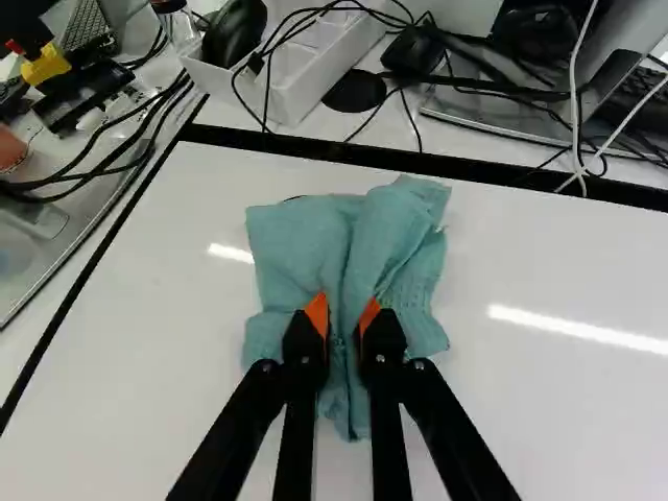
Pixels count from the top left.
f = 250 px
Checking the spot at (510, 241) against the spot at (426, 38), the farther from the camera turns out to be the spot at (426, 38).
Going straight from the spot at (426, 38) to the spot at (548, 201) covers 10 inches.
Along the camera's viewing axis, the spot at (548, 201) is 10 inches out.
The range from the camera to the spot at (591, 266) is 9 inches.
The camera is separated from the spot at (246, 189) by 10 inches.
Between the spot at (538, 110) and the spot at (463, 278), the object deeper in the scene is the spot at (538, 110).
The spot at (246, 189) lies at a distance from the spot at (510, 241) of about 11 inches.
